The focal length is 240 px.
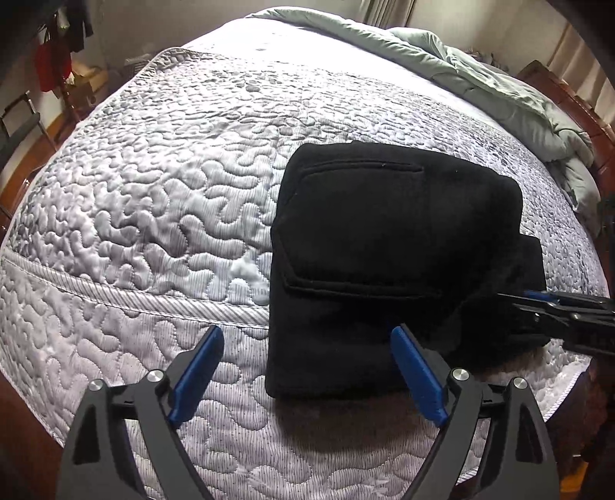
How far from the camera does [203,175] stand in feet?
0.645

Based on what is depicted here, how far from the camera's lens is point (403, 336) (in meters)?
0.098

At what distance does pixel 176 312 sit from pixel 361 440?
15.7cm

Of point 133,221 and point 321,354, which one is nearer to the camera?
point 321,354

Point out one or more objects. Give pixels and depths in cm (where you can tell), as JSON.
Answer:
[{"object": "grey-white quilted mattress cover", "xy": [153, 200], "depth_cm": 17.6}, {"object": "black pants", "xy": [388, 253], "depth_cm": 12.8}, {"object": "pale green duvet", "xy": [499, 89]}]

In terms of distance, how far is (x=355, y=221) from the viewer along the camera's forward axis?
13.2 cm

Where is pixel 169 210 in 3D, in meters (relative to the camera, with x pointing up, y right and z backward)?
(0.044, -0.119, -0.176)

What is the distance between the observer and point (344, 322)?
126mm

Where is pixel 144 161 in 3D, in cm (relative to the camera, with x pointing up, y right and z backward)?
(10.9, -17.7, -19.5)

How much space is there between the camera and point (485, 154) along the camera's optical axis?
37.6 centimetres

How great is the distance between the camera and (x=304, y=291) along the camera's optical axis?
128 mm

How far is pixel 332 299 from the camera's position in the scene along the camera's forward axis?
0.126 meters

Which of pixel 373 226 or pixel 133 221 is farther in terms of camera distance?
pixel 133 221

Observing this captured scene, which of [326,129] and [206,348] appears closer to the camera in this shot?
[206,348]

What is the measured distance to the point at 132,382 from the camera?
115 millimetres

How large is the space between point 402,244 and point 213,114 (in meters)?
0.285

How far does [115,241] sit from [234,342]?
14.0cm

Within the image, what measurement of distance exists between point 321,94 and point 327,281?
36.4cm
